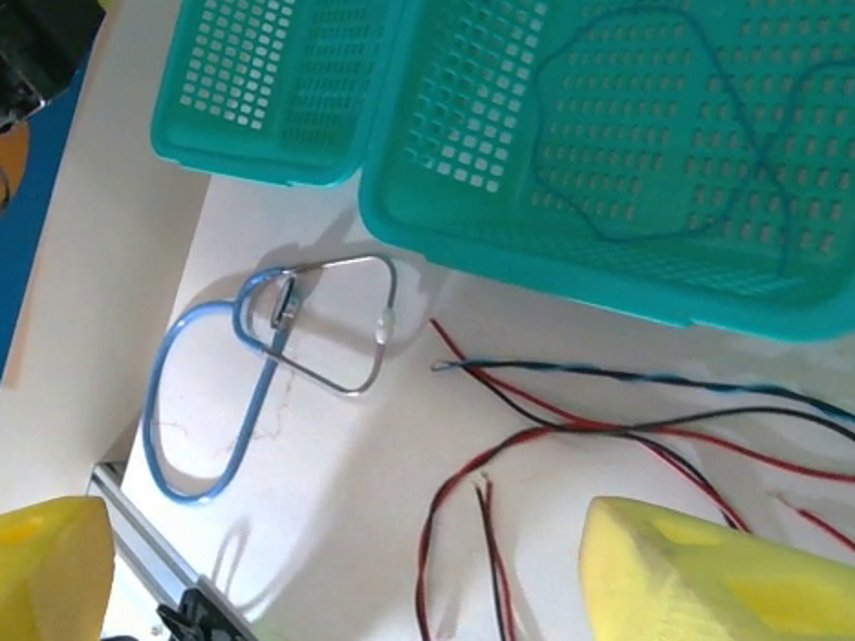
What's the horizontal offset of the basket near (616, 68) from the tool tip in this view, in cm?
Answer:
Roughly 16.1 cm to the right.
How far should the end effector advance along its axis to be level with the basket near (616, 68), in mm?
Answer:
Approximately 368 mm.
